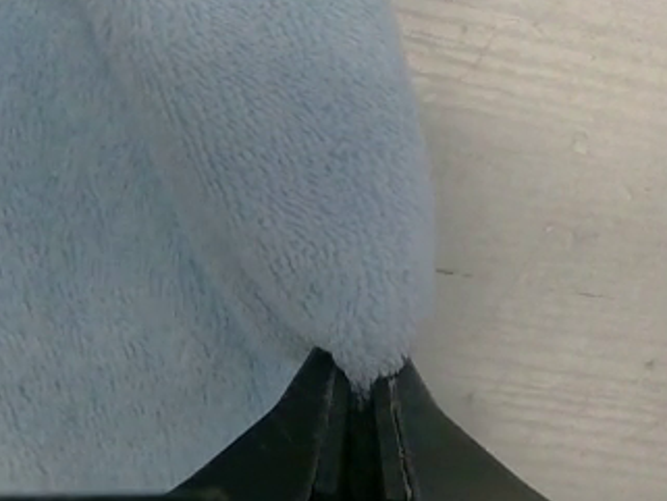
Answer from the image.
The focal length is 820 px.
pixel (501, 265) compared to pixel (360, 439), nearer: Pixel (360, 439).
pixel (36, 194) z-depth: 16.6 cm.
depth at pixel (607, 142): 16.8 cm.
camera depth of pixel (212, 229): 15.4 cm.
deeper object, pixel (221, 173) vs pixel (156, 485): Pixel (156, 485).
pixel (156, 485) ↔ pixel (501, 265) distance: 8.7 cm.
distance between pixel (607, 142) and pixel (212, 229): 8.3 cm.
